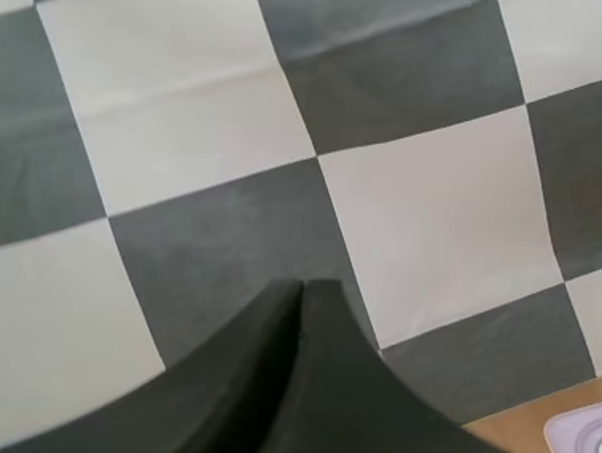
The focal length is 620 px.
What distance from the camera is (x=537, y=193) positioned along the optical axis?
44.9 cm

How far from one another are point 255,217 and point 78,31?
0.176 metres

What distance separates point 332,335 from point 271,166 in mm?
359

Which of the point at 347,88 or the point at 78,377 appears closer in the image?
the point at 347,88

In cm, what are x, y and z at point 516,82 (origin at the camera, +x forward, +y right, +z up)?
(42.0, 15.3, 10.2)

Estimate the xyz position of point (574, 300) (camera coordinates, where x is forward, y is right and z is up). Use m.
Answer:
(0.474, 0.216, -0.059)

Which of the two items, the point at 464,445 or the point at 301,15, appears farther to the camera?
the point at 301,15

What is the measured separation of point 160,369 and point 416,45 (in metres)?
0.302

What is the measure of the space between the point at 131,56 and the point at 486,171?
0.264 meters

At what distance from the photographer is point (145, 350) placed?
48.2 centimetres

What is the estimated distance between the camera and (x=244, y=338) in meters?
0.099

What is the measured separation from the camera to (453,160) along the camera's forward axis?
0.442 metres

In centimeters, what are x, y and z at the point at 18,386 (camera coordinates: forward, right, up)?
(49.2, -20.5, -11.6)

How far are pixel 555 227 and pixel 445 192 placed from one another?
9.2 cm

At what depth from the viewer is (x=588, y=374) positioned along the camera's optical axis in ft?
1.574

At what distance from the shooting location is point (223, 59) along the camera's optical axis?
0.431m

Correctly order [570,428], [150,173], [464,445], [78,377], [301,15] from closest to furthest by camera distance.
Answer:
1. [464,445]
2. [570,428]
3. [301,15]
4. [150,173]
5. [78,377]

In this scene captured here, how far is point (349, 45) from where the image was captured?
0.423 m

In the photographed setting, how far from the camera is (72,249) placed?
0.465 metres

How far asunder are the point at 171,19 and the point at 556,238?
12.79 inches

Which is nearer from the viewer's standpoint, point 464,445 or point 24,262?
point 464,445

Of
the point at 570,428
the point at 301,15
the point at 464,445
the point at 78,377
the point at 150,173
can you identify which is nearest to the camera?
the point at 464,445

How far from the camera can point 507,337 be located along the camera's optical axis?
1.571 feet
